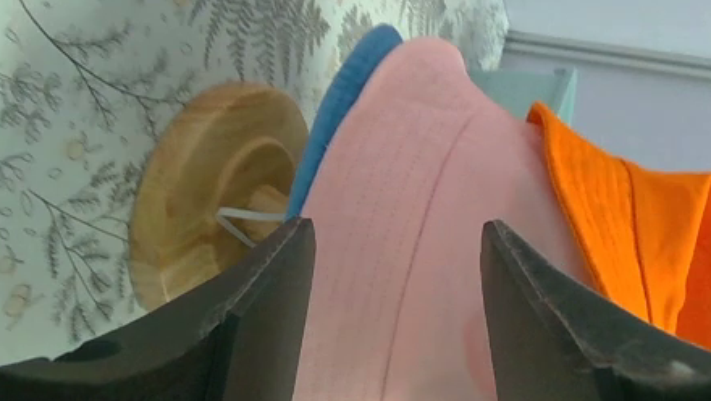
Prompt: Lateral shift needed to align the end effector with the wooden stand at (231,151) (inches)?
Response: 3.7 inches left

Prompt: How much more must the gripper move forward for its fingers to be level with the pink hat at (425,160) (inches)?
Response: 3.2 inches

Prompt: The wooden stand: how far in front of the fingers, along the direction the hand points (inches)?
Response: 5.5 inches

